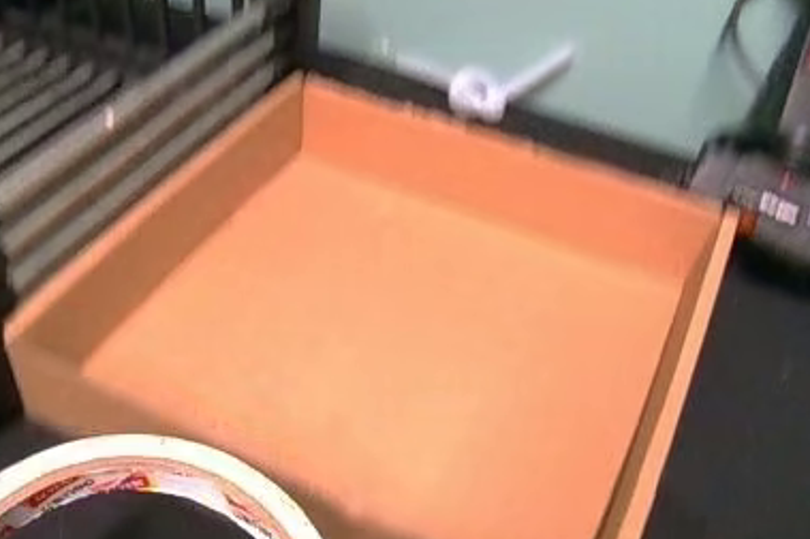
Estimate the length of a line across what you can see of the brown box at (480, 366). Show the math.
Real size ≈ 20.4 cm
Endpoints: (150, 193), (663, 463)
Size in the image = √((663 − 150)² + (463 − 193)²) = 580 px
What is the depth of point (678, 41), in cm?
39.9
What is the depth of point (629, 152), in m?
0.428
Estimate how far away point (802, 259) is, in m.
0.340
